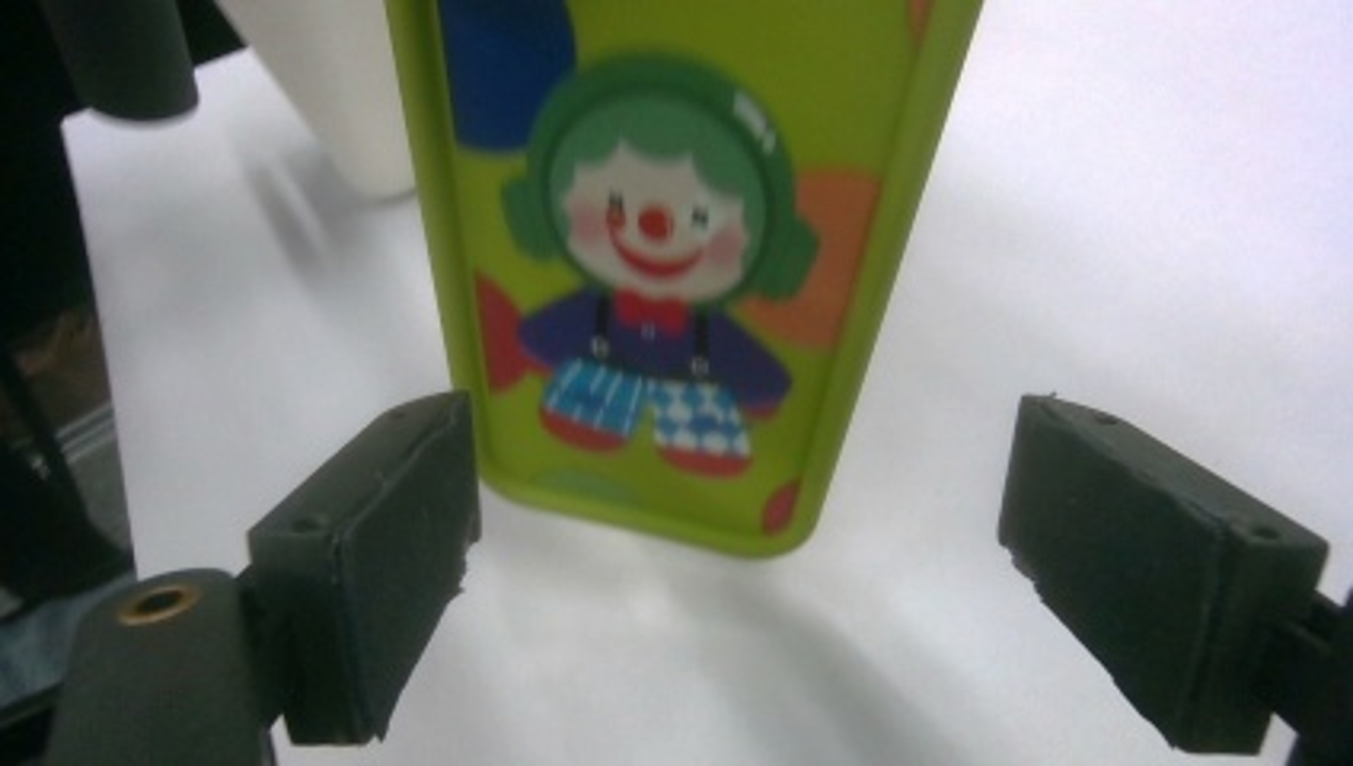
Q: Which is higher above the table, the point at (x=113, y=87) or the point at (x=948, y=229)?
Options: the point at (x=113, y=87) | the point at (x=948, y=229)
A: the point at (x=113, y=87)
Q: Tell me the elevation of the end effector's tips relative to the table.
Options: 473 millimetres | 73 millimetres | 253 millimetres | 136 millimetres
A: 73 millimetres
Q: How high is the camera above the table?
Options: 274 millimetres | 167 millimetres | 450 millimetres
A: 167 millimetres
